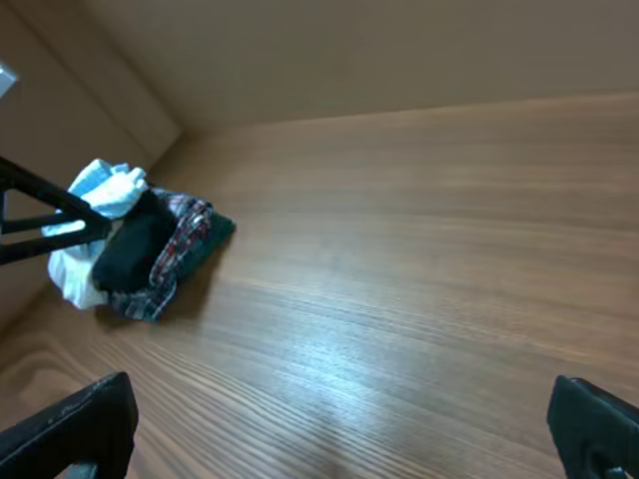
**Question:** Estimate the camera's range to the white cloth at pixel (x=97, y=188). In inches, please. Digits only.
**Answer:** 26.2

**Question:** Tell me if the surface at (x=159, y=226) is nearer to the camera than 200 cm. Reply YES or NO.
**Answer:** YES

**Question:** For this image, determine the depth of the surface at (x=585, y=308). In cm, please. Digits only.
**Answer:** 38.0

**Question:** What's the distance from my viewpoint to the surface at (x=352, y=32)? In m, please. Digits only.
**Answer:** 0.651

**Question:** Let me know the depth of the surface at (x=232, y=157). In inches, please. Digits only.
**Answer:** 35.3

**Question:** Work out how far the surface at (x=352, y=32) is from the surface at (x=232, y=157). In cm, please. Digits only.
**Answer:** 36.5

